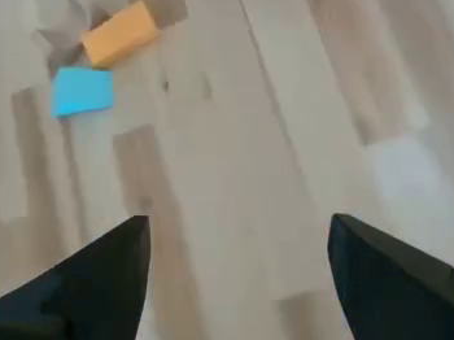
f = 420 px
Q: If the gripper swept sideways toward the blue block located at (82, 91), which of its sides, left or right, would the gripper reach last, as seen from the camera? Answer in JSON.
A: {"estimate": "left"}
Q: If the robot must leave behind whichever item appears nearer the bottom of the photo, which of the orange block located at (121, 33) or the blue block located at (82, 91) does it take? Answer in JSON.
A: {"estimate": "the orange block"}
